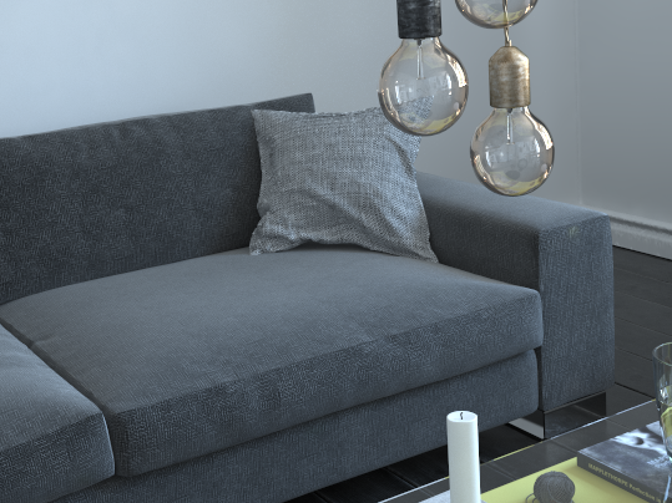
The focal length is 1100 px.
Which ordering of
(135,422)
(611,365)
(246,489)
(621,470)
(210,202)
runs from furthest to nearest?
(621,470) → (210,202) → (611,365) → (246,489) → (135,422)

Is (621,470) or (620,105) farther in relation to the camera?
(621,470)

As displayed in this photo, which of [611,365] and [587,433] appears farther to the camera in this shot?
[587,433]

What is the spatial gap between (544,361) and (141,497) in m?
0.93

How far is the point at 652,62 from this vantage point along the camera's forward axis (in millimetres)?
3587

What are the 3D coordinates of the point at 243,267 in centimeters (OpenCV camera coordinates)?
(-21, 3, 252)

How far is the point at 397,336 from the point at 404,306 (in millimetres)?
95

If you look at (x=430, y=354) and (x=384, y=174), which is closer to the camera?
(x=430, y=354)

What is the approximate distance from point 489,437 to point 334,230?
23.1 inches

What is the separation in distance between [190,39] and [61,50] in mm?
377

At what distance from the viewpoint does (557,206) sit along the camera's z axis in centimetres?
246

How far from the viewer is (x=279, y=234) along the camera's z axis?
2619 mm

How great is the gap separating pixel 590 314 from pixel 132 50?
140cm

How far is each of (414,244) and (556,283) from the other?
0.37 meters

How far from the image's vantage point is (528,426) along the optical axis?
8.28ft

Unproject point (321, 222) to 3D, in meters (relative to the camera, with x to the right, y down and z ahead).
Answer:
(-0.04, -0.07, 2.62)

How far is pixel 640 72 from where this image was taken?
3639mm

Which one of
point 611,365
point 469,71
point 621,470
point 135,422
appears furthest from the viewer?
point 621,470

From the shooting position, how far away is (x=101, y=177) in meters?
2.54

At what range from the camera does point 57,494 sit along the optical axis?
1.80 metres

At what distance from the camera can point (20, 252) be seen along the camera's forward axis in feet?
8.03

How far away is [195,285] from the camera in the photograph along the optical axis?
7.85ft

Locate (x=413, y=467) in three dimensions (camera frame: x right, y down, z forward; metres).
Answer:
(0.16, 0.45, 2.37)
